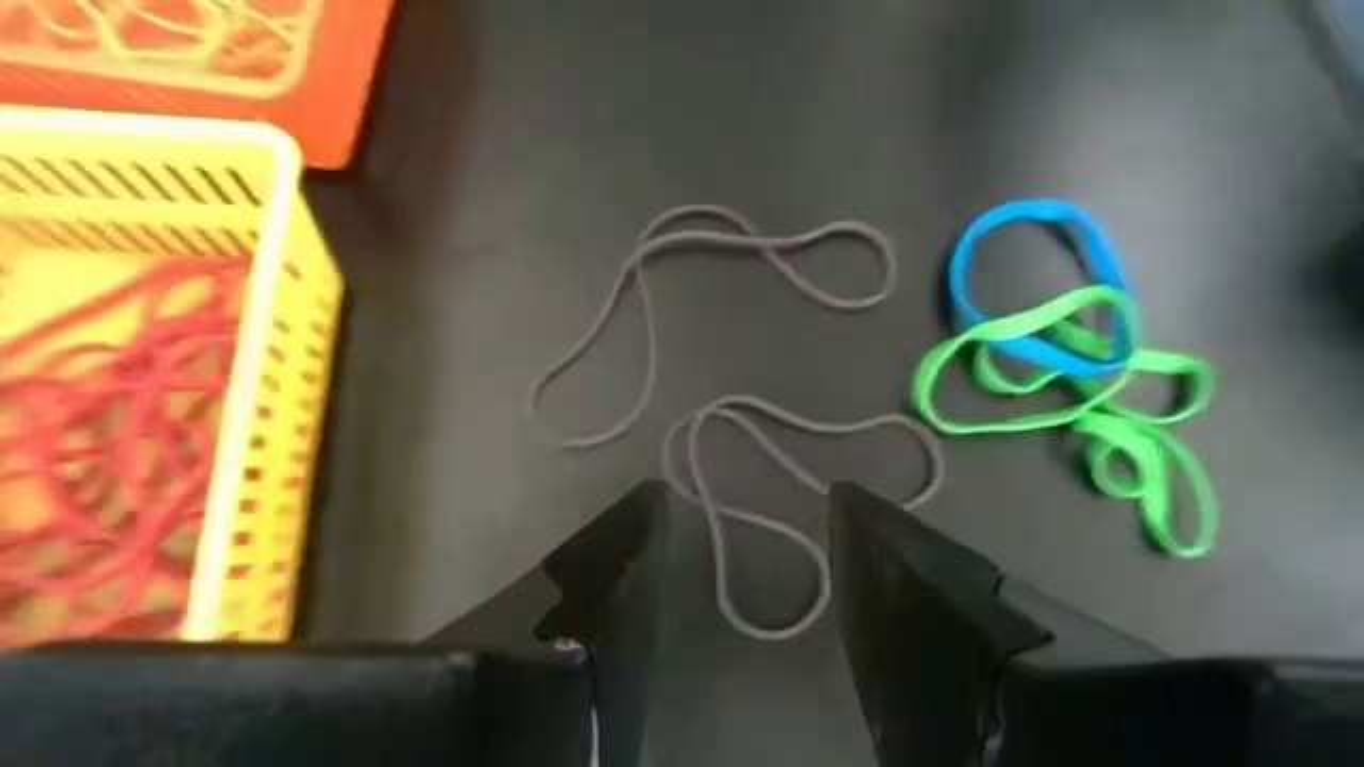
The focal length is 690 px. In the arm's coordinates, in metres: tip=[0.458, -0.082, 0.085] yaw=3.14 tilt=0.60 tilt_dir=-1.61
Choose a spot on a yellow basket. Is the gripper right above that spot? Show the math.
Yellow basket: at (135, 190)
Spot straight below the gripper: (718, 535)
Offset right in the image: about -0.147 m
Offset up in the image: about 0.083 m
Image right, in the arm's axes = (cos(yaw), sin(yaw)) = (cos(3.14), sin(3.14)) = (-1.000, 0.002)
Image up, in the arm's axes = (-sin(yaw), cos(yaw)) = (-0.002, -1.000)
Move = offset right * image right + offset up * image up = -0.147 * (-1.000, 0.002) + 0.083 * (-0.002, -1.000) = (0.147, -0.083) m
New position = tip + move = (0.458, -0.082) + (0.147, -0.083) = (0.605, -0.165) m
Length of the move = sqrt(0.147^2 + (-0.083)^2) = 0.169 m
Lined up (within 0.02 m)? 0.169 >= 0.02, so no
